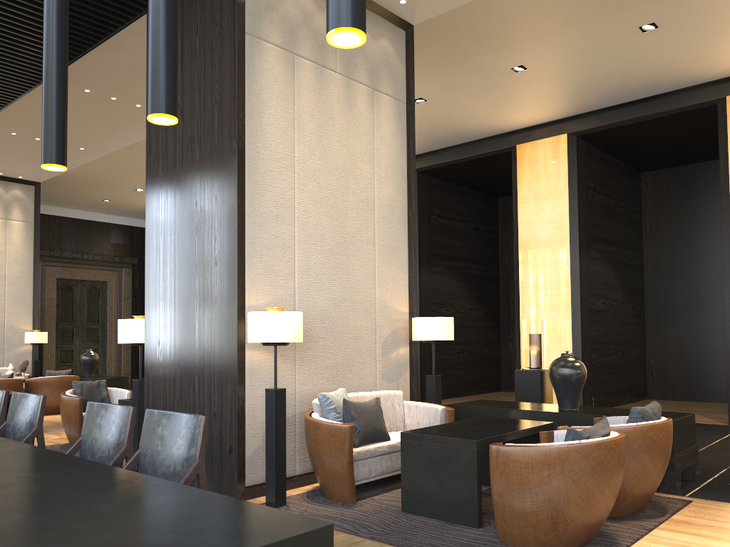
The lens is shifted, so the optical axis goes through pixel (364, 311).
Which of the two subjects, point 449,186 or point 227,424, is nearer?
point 227,424

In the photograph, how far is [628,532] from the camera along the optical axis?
362 centimetres

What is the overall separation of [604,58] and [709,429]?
15.1 feet

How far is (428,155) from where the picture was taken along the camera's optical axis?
11.1 metres

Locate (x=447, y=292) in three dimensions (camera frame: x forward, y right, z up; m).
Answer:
(11.92, 1.56, 0.35)

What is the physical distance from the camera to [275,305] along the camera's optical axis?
15.5 feet

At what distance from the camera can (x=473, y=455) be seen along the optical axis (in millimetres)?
3755

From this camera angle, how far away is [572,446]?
3186 millimetres

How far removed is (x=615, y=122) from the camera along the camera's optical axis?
896cm

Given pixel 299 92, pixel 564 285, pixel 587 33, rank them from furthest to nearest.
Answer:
pixel 564 285 → pixel 587 33 → pixel 299 92

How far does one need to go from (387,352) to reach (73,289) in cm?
1241

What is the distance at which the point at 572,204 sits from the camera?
30.7 ft

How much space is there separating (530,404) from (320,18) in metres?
3.79

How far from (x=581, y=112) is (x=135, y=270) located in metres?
12.0

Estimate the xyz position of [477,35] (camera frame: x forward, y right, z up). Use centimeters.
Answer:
(680, 121, 297)

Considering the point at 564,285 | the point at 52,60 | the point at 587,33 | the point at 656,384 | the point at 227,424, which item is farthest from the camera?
the point at 656,384

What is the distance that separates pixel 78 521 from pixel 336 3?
1.29m

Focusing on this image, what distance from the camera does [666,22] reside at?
258 inches

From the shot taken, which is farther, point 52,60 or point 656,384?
point 656,384

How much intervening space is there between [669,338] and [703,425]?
11.7 ft

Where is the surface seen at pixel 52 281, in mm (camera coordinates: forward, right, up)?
(15094, -7477, 698)

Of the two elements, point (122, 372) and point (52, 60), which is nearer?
point (52, 60)

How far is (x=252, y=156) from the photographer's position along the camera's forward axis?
15.2ft
